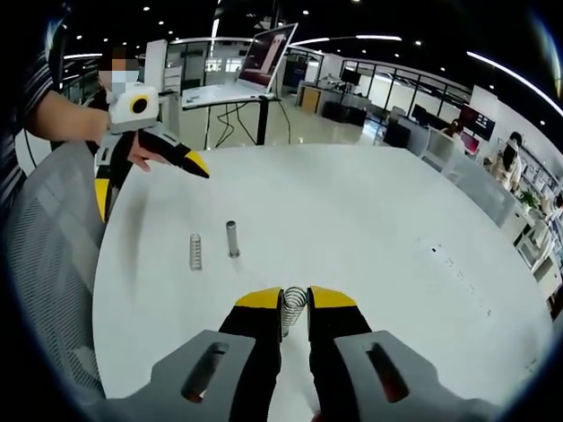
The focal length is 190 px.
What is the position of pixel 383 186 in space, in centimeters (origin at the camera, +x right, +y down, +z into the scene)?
(27.2, -6.4, 45.5)

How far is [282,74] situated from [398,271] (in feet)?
20.811

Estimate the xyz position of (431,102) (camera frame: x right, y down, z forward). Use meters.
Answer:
(4.120, -2.986, 3.356)

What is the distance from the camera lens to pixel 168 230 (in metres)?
0.261

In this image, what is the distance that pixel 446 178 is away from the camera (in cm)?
65.0

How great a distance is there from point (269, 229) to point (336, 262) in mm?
113

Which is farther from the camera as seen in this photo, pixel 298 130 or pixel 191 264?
pixel 298 130

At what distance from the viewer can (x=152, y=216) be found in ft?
0.909

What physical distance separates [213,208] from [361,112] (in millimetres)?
5340

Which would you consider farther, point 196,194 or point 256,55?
point 256,55

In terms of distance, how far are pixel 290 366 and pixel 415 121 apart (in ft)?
17.290

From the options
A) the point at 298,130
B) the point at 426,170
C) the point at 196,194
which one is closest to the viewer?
the point at 196,194

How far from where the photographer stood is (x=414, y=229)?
0.334 meters

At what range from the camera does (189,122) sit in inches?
117.65

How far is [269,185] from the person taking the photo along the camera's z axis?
384mm

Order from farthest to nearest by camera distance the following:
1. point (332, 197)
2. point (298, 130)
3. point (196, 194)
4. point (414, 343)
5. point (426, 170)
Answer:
point (298, 130)
point (426, 170)
point (332, 197)
point (196, 194)
point (414, 343)

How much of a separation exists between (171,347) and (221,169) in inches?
14.44

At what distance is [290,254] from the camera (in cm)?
26.1

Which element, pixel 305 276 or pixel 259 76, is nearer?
pixel 305 276

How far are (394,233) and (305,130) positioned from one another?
11.648 feet

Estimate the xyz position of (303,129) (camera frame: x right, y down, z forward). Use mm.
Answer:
(424, -1603, 3484)

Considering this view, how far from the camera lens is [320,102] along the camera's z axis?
14.556 ft

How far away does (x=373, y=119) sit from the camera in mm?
4714
